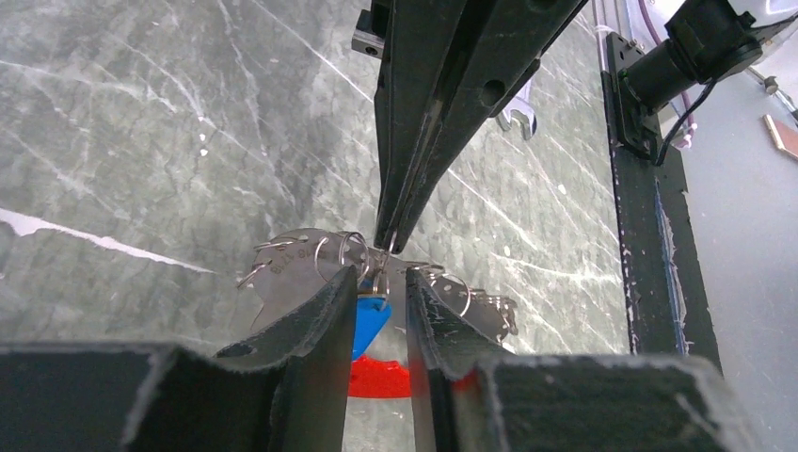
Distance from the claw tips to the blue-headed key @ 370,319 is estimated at 1.5 in.
